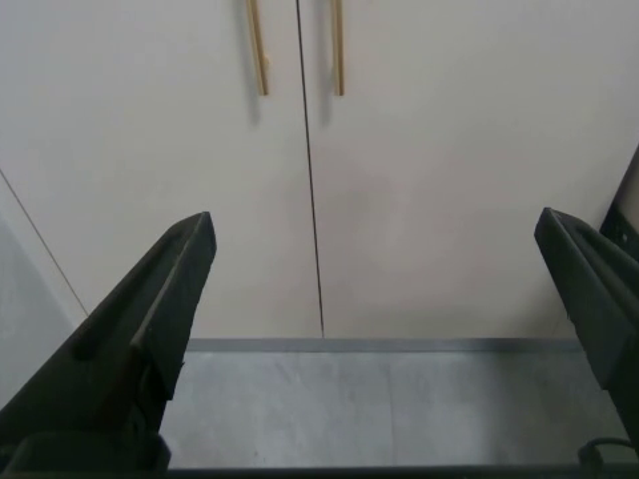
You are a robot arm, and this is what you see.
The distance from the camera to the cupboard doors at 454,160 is 544mm.
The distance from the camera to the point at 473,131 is 517mm.
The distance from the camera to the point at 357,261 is 668mm.
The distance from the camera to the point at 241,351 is 918mm.
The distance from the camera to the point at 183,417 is 810mm.
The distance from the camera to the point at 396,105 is 501mm.
